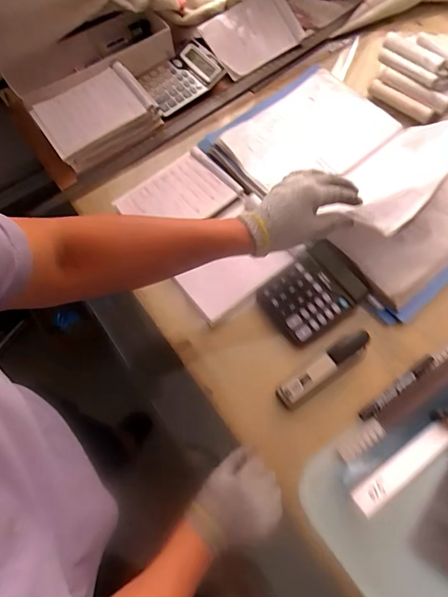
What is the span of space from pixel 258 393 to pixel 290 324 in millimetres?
140

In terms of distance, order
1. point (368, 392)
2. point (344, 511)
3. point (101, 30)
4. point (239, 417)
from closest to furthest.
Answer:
point (344, 511) → point (368, 392) → point (239, 417) → point (101, 30)

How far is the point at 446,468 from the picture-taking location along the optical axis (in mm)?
511

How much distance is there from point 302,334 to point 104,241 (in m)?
0.320

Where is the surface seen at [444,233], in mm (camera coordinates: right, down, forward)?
(362, -107, 640)

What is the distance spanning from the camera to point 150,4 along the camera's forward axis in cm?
71.8

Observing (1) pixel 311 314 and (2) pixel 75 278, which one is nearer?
(2) pixel 75 278

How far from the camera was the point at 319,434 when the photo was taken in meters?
0.606

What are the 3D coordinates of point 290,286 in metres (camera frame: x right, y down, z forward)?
(0.103, -0.019, 0.606)

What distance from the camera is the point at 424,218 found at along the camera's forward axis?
63.9 centimetres

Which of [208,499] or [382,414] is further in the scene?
[382,414]

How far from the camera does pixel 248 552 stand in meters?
1.204

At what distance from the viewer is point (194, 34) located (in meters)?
0.750

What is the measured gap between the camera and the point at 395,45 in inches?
29.68

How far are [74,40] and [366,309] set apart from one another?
741 mm

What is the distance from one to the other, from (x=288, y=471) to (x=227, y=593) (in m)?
0.865

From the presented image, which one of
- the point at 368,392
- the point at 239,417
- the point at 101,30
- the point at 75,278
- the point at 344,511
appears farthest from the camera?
the point at 101,30

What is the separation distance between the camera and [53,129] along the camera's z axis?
0.689m

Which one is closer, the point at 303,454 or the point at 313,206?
the point at 313,206

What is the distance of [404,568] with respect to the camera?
1.590 feet

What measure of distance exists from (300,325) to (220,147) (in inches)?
13.35

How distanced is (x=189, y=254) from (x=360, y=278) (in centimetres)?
29.2

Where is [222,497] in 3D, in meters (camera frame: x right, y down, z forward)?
(-0.002, 0.242, 0.473)
